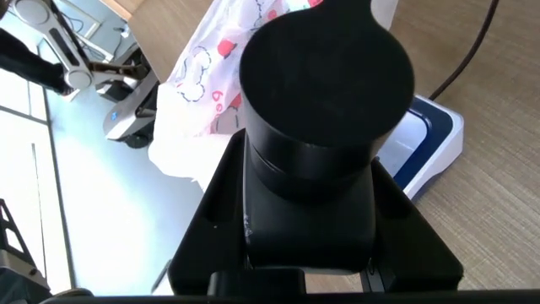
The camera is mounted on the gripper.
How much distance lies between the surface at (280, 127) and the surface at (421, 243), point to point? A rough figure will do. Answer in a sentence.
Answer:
The vector from the surface at (280, 127) to the surface at (421, 243) has a length of 6 cm.
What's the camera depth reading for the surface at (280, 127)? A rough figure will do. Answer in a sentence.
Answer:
Measured from the camera, the surface at (280, 127) is 5 cm away.
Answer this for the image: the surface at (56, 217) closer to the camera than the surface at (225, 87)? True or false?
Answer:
false
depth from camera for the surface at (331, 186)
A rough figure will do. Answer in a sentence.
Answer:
The surface at (331, 186) is at a depth of 7 cm.
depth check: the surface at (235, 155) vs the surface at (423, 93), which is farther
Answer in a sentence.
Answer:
Of the surface at (235, 155) and the surface at (423, 93), the camera is farther from the surface at (423, 93).
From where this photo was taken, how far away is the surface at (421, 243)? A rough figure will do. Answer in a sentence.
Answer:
Relative to the camera, the surface at (421, 243) sits at a depth of 7 cm.
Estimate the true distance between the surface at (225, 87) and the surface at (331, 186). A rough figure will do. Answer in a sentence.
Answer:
The 3D distance between the surface at (225, 87) and the surface at (331, 186) comes to 34 cm.
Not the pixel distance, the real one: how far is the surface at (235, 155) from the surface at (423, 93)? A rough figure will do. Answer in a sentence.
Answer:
The straight-line distance between the surface at (235, 155) and the surface at (423, 93) is 24 cm.
